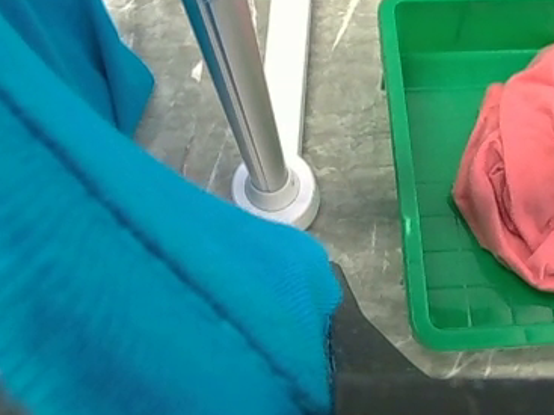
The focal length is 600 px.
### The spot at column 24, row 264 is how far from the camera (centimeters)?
Roughly 6.4 centimeters.

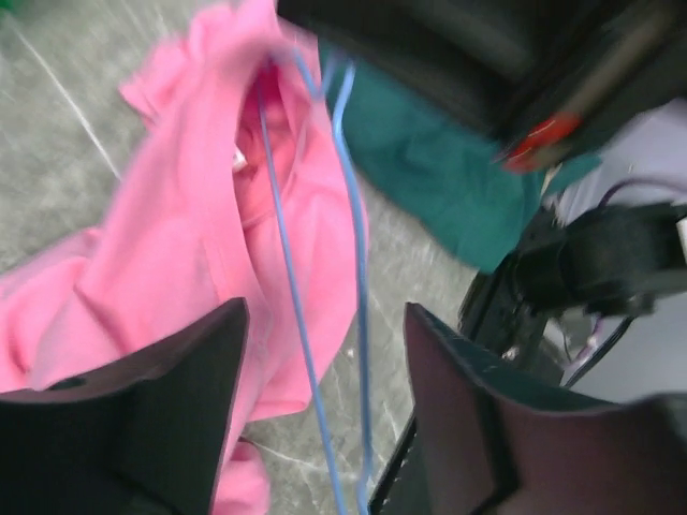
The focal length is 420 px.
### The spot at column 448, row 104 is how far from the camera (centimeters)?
Roughly 13.0 centimeters.

